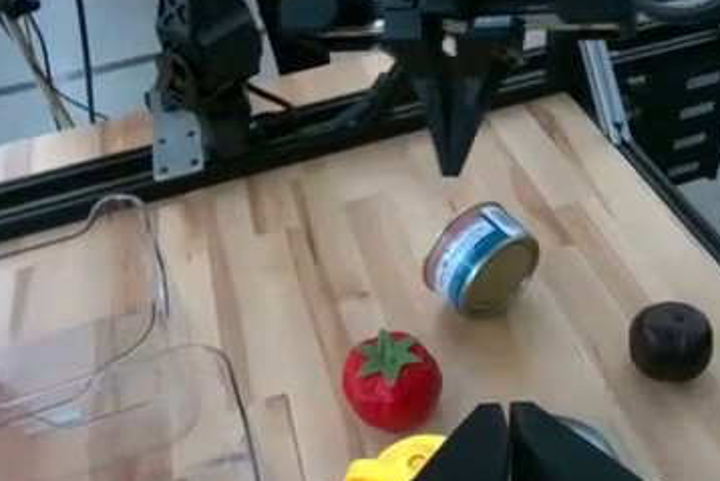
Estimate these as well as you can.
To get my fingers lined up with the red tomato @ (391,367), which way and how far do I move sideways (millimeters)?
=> left 48 mm
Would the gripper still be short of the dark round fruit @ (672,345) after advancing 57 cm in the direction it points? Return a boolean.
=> false
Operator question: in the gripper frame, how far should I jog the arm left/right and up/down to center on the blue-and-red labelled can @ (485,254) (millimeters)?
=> right 15 mm / down 64 mm
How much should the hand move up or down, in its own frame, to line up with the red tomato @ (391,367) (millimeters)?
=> down 122 mm
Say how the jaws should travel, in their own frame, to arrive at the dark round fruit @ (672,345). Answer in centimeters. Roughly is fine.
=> right 14 cm / down 11 cm / forward 30 cm
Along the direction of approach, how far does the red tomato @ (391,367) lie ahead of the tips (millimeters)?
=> around 287 mm
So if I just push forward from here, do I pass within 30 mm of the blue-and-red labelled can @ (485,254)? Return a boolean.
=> false
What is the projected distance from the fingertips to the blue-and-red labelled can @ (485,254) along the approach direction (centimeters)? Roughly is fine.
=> around 35 cm
